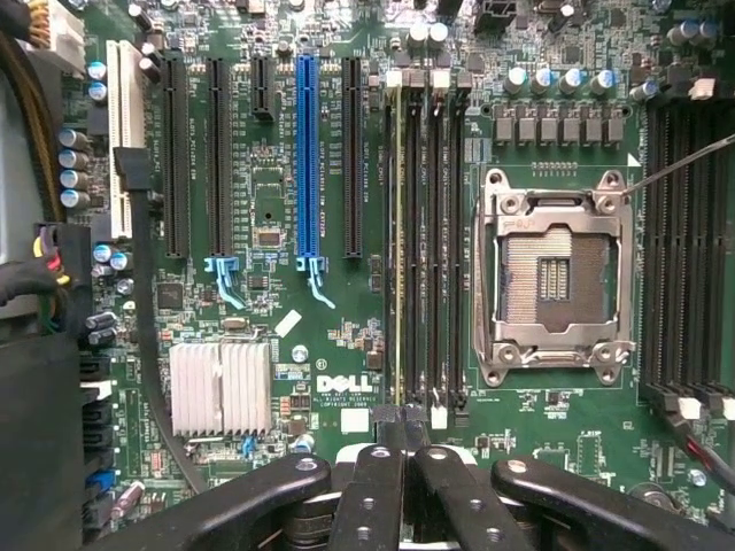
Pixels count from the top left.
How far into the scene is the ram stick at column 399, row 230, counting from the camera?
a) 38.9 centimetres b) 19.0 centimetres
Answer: b)
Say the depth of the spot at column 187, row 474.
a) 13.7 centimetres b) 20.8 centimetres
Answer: b)
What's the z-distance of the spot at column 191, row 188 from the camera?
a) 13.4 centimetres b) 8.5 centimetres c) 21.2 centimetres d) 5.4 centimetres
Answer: c)
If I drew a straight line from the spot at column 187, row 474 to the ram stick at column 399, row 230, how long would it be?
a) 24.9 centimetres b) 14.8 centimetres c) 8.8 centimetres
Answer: b)
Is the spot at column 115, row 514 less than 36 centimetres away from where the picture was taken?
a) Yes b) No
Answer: a)
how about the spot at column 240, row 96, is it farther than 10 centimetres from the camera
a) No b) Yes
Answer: b)
